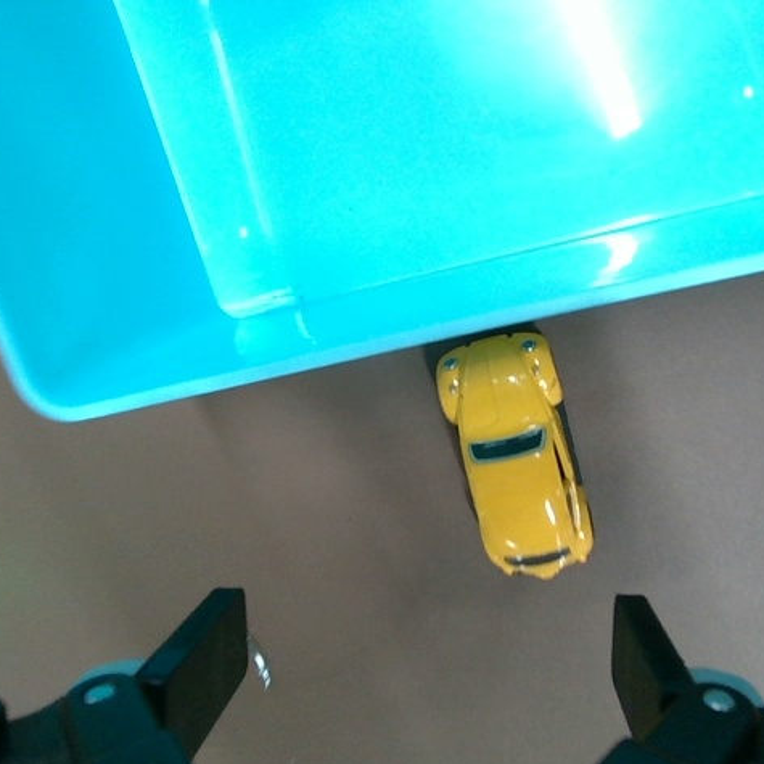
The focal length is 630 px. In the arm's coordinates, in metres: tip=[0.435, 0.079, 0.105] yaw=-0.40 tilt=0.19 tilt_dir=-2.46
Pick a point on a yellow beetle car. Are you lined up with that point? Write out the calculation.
Yellow beetle car: at (499, 385)
Where the gripper would land: (469, 468)
Error right in the image ≈ 0.015 m
Error up in the image ≈ 0.044 m
Image right, in the arm's axes = (cos(yaw), sin(yaw)) = (cos(-0.40), sin(-0.40)) = (0.921, -0.389)
Image up, in the arm's axes = (-sin(yaw), cos(yaw)) = (0.389, 0.921)
Move = error right * image right + error up * image up = 0.015 * (0.921, -0.389) + 0.044 * (0.389, 0.921) = (0.031, 0.035) m
Goal = tip + move = (0.435, 0.079) + (0.031, 0.035) = (0.466, 0.114) m
Length of the move = sqrt(0.031^2 + 0.035^2) = 0.047 m
Lined up (within 0.02 m)? 0.047 >= 0.02, so no
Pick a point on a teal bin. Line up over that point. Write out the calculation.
Teal bin: at (213, 193)
Where the gripper would land: (469, 468)
Error right in the image ≈ -0.101 m
Error up in the image ≈ 0.117 m
Image right, in the arm's axes = (cos(yaw), sin(yaw)) = (cos(-0.40), sin(-0.40)) = (0.921, -0.389)
Image up, in the arm's axes = (-sin(yaw), cos(yaw)) = (0.389, 0.921)
Move = error right * image right + error up * image up = -0.101 * (0.921, -0.389) + 0.117 * (0.389, 0.921) = (-0.048, 0.147) m
Goal = tip + move = (0.435, 0.079) + (-0.048, 0.147) = (0.387, 0.226) m
Length of the move = sqrt((-0.048)^2 + 0.147^2) = 0.155 m
Lined up before moving (within 0.02 m)? 0.155 >= 0.02, so no
